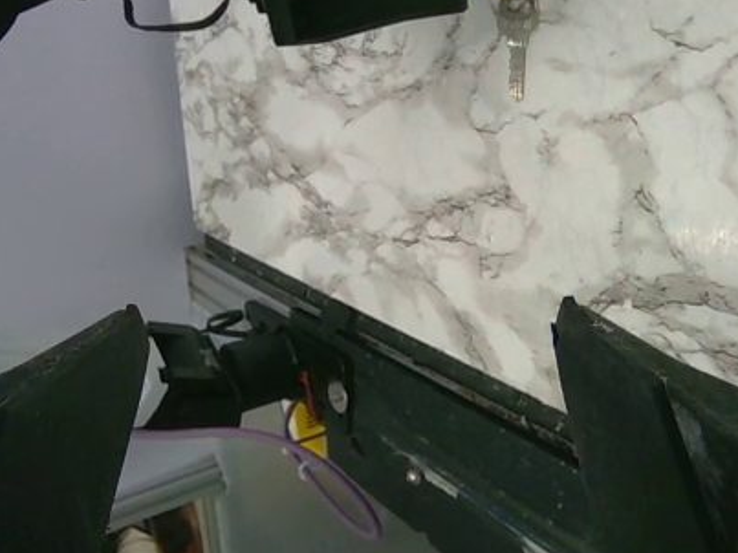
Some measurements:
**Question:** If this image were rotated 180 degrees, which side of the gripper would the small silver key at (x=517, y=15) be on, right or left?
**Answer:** left

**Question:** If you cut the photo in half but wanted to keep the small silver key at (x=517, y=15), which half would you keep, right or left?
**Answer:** right

